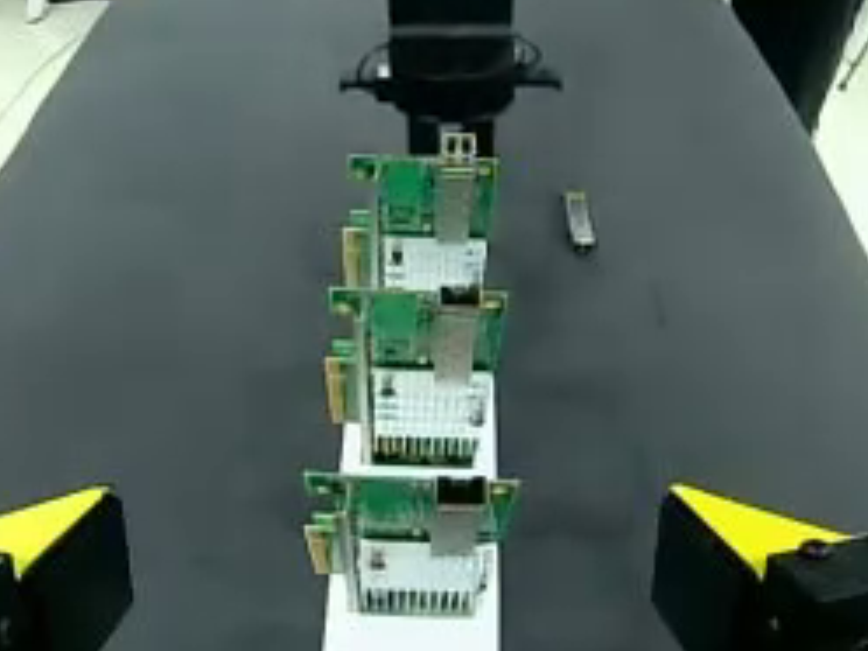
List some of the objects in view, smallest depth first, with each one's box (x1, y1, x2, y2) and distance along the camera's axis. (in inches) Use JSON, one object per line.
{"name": "green circuit board", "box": [304, 472, 518, 546], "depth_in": 8.6}
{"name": "green circuit board", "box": [329, 287, 508, 371], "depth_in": 10.8}
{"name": "green circuit board", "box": [350, 154, 497, 242], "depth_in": 12.6}

